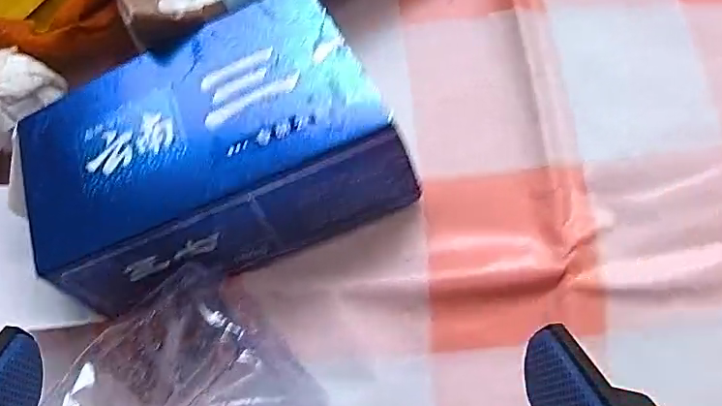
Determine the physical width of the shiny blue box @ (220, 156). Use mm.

71

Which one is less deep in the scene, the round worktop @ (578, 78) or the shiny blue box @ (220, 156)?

shiny blue box

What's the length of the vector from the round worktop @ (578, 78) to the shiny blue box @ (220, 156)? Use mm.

121

